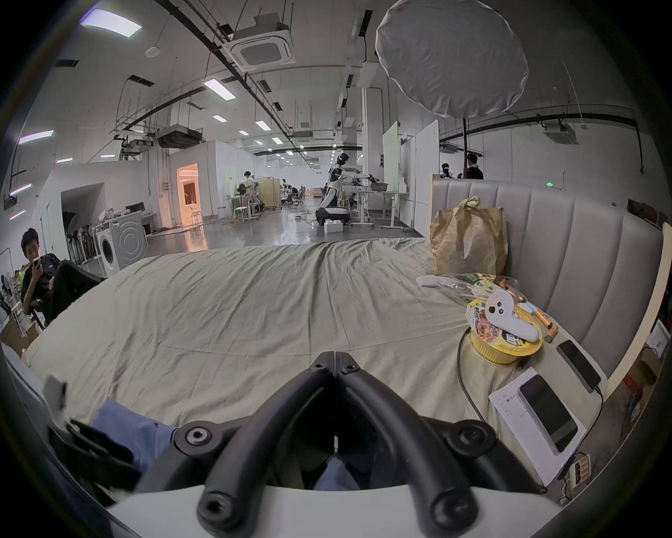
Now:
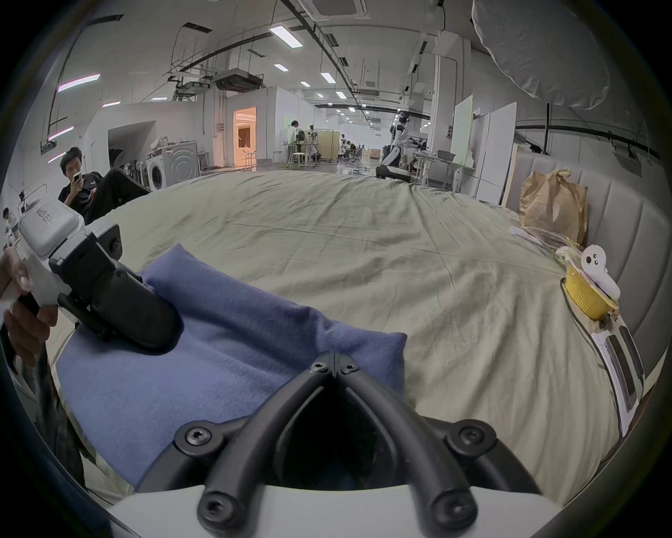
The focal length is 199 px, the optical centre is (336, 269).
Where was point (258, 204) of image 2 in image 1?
[180, 316]
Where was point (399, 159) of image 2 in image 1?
[336, 198]
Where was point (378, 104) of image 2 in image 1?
[313, 144]
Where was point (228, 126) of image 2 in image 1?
[173, 185]
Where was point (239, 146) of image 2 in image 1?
[186, 203]
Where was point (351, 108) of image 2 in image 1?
[288, 152]
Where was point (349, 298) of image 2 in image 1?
[225, 415]
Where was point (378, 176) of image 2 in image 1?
[316, 221]
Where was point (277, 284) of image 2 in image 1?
[186, 407]
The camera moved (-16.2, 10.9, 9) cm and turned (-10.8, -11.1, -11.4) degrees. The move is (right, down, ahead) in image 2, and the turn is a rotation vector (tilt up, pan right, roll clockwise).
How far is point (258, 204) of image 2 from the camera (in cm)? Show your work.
In image 1: (180, 316)
Lens distortion: too large to triangulate
Depth ≈ 41.5 cm
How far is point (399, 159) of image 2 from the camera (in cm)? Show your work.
In image 1: (336, 198)
Lens distortion: too large to triangulate
Depth ≈ 350.0 cm
